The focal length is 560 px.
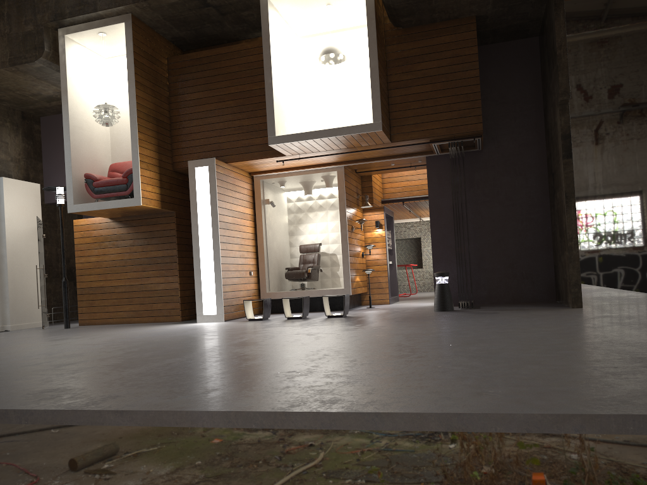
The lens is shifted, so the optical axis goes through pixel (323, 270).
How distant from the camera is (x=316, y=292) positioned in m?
11.8

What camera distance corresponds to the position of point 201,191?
10572 mm

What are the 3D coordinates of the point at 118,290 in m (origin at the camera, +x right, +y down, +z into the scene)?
(-4.27, 0.42, 11.64)

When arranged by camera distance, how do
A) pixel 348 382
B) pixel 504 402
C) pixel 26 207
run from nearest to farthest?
pixel 504 402
pixel 348 382
pixel 26 207

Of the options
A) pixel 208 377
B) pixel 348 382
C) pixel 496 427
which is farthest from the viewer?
pixel 208 377

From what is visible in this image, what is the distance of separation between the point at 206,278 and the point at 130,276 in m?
2.06

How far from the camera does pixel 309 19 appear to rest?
10638 millimetres

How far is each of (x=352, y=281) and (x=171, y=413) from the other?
28.7 feet

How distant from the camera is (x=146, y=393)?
3.70 meters

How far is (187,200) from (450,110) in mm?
5632

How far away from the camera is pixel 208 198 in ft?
34.6

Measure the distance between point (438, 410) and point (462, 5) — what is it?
844cm

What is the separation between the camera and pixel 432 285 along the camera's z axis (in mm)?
20529

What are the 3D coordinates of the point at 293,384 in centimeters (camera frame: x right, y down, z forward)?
(-20, 75, 368)

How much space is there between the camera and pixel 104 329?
34.0ft

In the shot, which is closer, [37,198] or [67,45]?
[67,45]

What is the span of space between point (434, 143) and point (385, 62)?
5.57ft

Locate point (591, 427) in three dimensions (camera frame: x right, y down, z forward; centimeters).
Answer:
(121, 71, 253)

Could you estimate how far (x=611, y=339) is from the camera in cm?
495

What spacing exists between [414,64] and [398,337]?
19.4 ft

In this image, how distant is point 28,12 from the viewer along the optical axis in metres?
10.5

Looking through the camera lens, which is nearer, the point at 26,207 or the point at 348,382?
the point at 348,382
